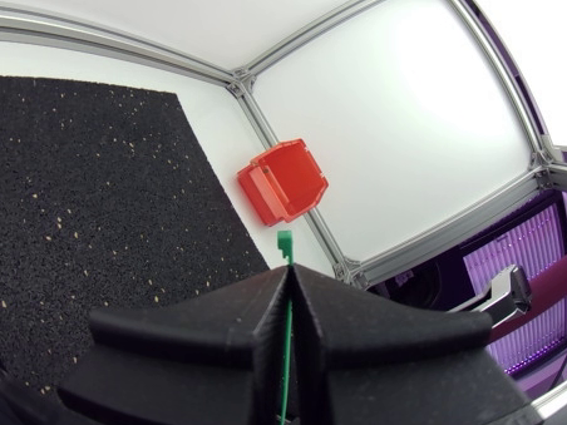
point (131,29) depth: 38.9 cm
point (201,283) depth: 35.4 cm
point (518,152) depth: 64.0 cm
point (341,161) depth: 81.9 cm
